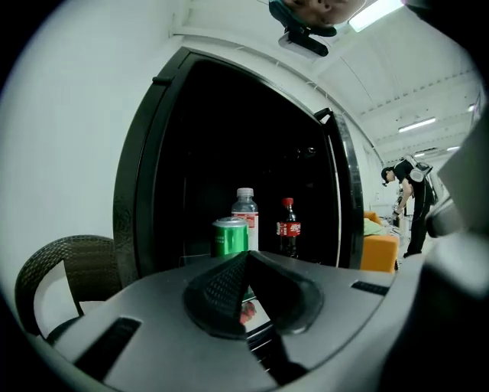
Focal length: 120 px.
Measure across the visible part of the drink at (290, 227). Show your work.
Real size ≈ 5.7 cm
Edge pixels: (276, 226), (299, 228)
Size in the image = √((299 - 276)² + (228 - 226)²) = 23 px
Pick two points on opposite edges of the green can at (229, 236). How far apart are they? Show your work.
Real size ≈ 5.7 cm
Edge pixels: (213, 236), (247, 236)
Size in the image = 247 - 213 = 34 px
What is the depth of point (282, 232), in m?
0.273
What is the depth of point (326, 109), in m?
0.232
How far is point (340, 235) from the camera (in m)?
0.214
